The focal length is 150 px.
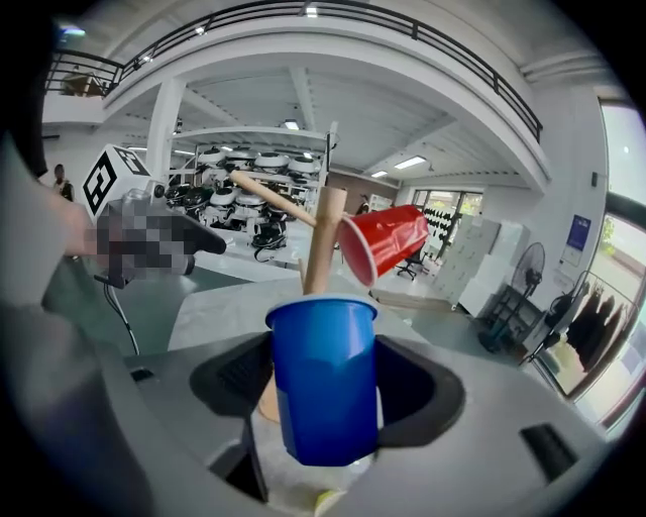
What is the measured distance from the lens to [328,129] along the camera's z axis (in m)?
2.813

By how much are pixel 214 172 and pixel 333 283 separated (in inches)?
62.81

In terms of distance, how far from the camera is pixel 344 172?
479.0 cm

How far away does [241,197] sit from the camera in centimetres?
128.9

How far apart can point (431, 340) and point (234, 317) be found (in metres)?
1.894

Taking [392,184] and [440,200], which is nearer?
[440,200]

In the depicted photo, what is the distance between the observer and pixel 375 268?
11.3 cm

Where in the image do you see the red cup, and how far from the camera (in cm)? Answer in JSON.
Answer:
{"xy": [384, 242], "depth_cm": 11.3}

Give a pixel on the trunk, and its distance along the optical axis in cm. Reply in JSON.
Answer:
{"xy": [321, 242], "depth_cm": 11.7}

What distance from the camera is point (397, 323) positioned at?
1.575 ft

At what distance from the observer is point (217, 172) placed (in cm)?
117.5

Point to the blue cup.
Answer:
[326, 380]

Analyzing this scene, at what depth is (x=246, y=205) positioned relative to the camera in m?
1.310

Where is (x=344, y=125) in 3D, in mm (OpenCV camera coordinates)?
(370, -2737, 2482)

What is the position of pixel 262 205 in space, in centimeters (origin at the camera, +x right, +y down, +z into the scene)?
(-63.0, -54.2, 139.1)

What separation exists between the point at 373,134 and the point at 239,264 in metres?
3.546

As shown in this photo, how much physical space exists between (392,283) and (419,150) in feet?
9.710

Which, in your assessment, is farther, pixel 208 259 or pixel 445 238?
pixel 445 238

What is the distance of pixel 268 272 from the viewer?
2.089 metres

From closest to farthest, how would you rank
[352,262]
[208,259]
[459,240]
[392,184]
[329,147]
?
[352,262] < [329,147] < [208,259] < [459,240] < [392,184]
